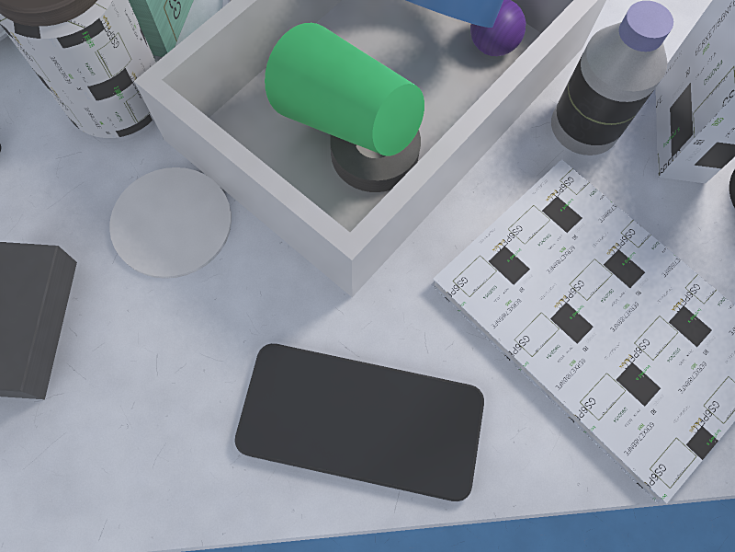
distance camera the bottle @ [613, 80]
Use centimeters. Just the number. 43
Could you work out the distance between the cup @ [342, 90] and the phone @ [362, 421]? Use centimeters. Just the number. 22
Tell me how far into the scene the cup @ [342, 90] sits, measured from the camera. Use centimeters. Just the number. 42
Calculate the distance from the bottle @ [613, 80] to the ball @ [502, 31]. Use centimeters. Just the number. 11
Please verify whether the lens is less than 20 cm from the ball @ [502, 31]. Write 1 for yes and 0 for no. 0
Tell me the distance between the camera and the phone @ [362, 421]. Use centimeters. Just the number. 43
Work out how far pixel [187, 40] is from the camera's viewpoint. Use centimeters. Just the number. 45
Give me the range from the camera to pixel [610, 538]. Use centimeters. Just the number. 124
